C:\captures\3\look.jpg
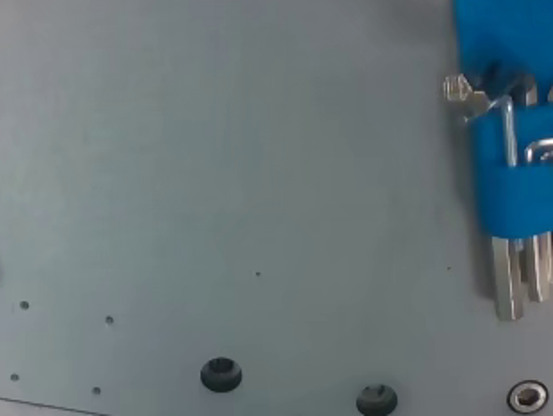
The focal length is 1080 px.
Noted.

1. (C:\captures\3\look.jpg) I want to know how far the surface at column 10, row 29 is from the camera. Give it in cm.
Estimated at 40.5 cm.
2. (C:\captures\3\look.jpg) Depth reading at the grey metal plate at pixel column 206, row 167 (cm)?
It's 43.2 cm away.
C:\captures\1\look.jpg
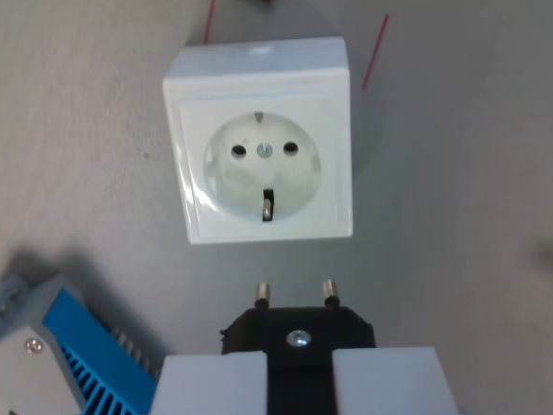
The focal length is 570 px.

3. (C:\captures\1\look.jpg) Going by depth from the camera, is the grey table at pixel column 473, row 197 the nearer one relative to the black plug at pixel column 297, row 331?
No
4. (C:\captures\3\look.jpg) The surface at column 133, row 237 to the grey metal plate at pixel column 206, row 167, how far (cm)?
Somewhere around 4.3 cm.
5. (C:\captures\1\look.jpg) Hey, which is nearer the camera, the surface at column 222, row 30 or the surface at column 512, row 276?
The surface at column 222, row 30.
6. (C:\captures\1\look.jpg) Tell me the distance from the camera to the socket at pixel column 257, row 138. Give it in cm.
Maybe 20.4 cm.
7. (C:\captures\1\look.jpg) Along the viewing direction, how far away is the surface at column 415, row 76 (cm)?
The depth is 22.7 cm.
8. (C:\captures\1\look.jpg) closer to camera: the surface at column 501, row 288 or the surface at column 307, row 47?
Pretty sure it's the surface at column 307, row 47.
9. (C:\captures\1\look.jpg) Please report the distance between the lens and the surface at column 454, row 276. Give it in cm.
26.8 cm, roughly.
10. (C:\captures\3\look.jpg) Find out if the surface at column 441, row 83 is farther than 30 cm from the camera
Yes
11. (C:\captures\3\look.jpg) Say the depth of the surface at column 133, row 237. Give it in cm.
It's about 44.2 cm away.
